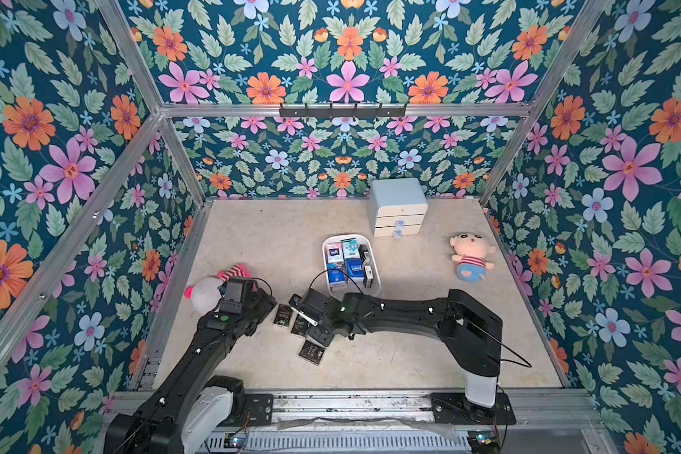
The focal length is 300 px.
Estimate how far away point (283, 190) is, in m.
1.234
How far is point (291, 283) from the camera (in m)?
0.985
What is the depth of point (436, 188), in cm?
123.1
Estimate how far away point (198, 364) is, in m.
0.505
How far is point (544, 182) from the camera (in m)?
0.930
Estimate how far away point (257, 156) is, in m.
1.102
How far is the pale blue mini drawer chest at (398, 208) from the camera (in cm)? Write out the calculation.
Edge pixels: (396, 179), (399, 237)
Physical span ≈ 21.0 cm
Span in the image = √((399 − 396)² + (237 − 179)²) = 58 px
Distance = focal length × physical span / span in the image = 300 × 21.0 / 58 = 108.6 cm
